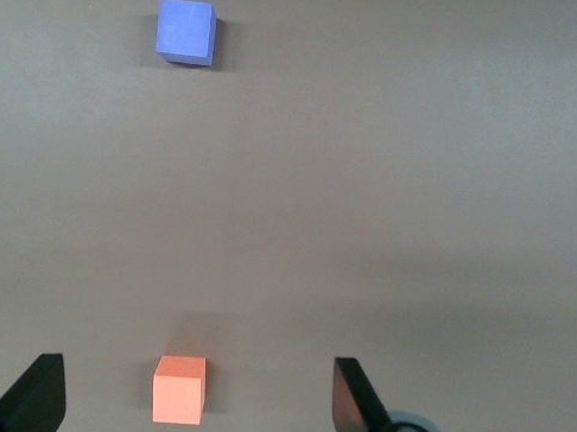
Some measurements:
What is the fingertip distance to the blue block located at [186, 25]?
44.2 cm

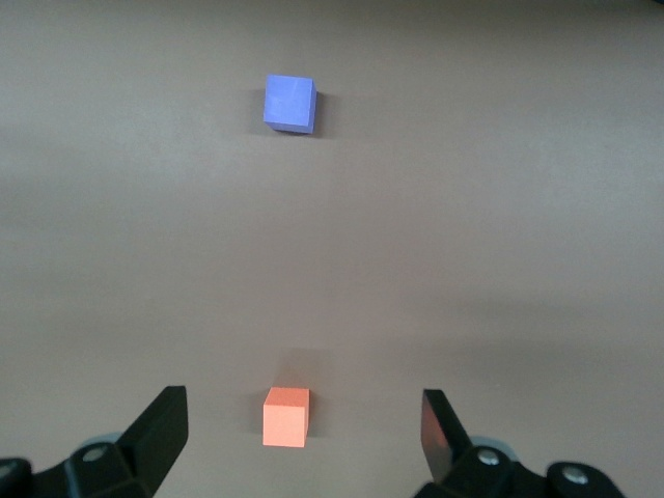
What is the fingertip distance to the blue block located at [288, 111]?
43.5 cm

